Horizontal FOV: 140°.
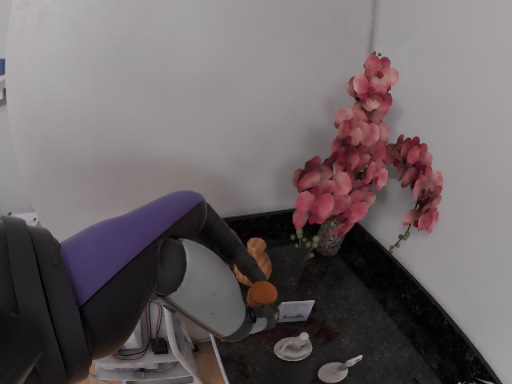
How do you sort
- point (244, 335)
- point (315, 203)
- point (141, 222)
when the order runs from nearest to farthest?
point (141, 222)
point (244, 335)
point (315, 203)

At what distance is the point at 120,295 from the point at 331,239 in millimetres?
649

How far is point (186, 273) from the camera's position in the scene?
0.114 meters

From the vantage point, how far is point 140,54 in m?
0.348

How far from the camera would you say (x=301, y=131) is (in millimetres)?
606

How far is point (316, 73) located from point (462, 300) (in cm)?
77.4

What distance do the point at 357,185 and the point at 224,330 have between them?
0.365m

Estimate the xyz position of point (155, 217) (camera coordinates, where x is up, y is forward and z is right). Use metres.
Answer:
(-0.016, 0.124, -0.065)

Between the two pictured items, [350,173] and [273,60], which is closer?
[350,173]

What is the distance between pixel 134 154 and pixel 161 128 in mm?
98

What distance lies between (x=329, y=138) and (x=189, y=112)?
451mm

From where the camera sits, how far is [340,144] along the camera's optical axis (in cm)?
42.8

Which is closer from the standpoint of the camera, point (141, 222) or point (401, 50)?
point (141, 222)

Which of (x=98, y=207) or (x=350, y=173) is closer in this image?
(x=350, y=173)

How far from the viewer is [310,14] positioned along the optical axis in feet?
1.369

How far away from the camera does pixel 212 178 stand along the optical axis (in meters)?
0.580

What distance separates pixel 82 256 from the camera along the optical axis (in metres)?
0.066

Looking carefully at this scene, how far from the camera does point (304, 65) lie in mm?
498

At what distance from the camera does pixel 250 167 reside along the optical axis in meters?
0.607

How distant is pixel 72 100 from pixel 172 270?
1.693ft

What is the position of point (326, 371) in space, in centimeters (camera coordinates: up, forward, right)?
(-39.7, 32.3, 15.6)

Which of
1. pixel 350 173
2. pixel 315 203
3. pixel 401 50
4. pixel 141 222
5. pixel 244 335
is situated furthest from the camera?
pixel 401 50

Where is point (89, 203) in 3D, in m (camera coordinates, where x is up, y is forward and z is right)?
(-0.033, 0.466, -0.477)
